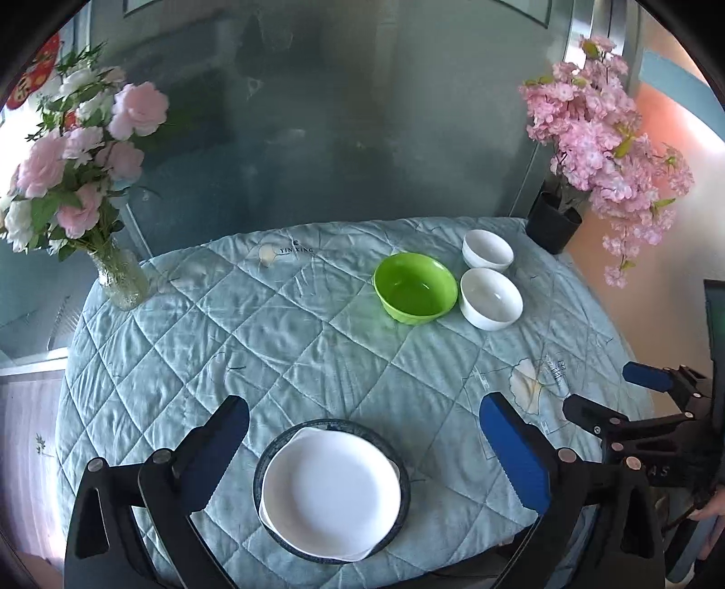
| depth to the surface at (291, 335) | 15.4 inches |
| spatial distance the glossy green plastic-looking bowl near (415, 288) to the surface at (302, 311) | 7.1 inches |
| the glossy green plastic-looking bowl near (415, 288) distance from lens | 17.4 inches |
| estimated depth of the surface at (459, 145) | 21.7 inches |
